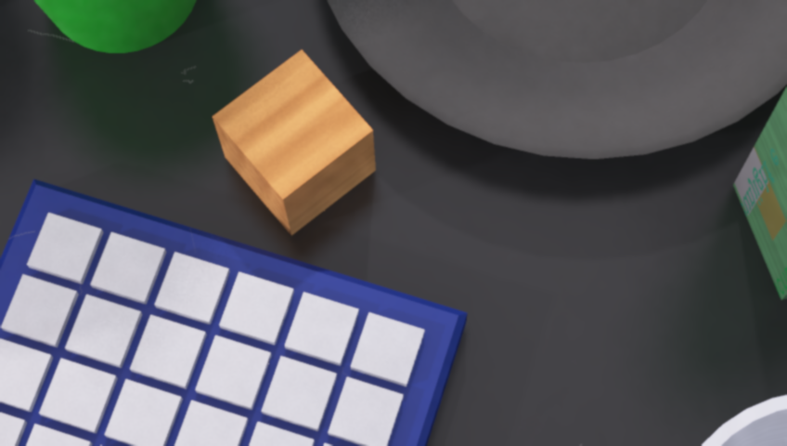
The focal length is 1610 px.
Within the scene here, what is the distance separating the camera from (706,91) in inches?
18.34

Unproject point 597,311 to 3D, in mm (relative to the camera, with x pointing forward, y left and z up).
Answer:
(460, -58, -25)

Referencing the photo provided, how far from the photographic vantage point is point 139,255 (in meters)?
0.45

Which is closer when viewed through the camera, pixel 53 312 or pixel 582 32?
pixel 53 312

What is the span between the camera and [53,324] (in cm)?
44.4

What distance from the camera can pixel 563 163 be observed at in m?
0.47

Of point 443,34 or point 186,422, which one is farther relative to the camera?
point 443,34

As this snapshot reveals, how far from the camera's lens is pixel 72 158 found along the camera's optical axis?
0.48m

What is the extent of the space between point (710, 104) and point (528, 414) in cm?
10.3

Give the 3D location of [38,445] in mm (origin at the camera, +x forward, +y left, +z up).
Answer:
(433, 95, -60)

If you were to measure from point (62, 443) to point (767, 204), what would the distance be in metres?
0.20

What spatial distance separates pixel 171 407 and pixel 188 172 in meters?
0.08

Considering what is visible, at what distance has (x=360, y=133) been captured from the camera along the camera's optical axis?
1.459ft

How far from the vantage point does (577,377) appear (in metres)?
0.45

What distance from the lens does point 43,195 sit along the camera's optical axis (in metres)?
0.46

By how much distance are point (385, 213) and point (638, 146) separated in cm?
7.5

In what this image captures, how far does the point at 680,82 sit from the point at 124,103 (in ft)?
0.54

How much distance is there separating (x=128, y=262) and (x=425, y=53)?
0.345 ft

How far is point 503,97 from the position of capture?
0.47 meters

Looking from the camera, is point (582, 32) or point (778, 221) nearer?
point (778, 221)

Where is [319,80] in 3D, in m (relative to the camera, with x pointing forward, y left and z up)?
(0.450, 0.021, 0.040)
